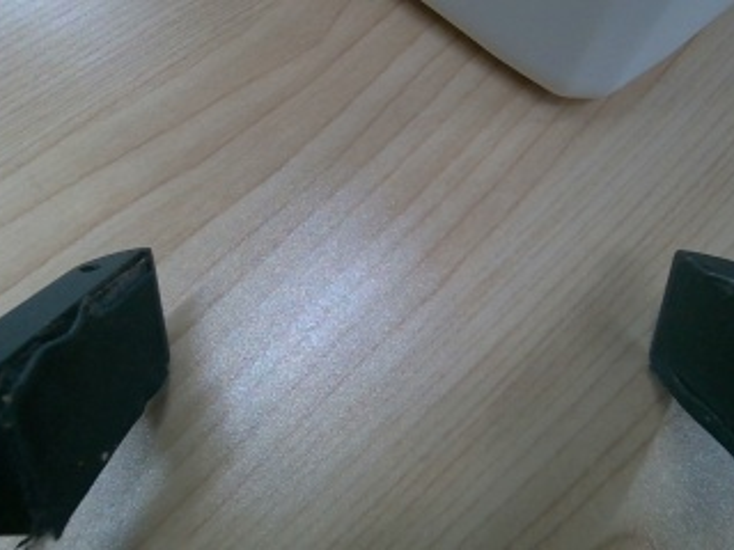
Q: What's the camera's distance to pixel (471,40)? (Unit: cm)
A: ~13.1 cm
Q: Quick one: how much further out is pixel (436,92) than pixel (24,342)? (Unit: cm)
A: ~6.7 cm
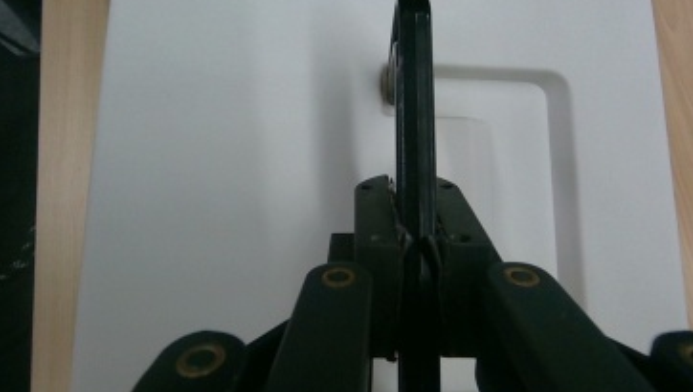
Q: What's the camera's distance to the black handle near (414,100)? (Unit: cm)
A: ~9.1 cm
Q: Quick one: how much further out is pixel (538,217) than pixel (92,324)? (Unit: cm)
A: ~3.9 cm
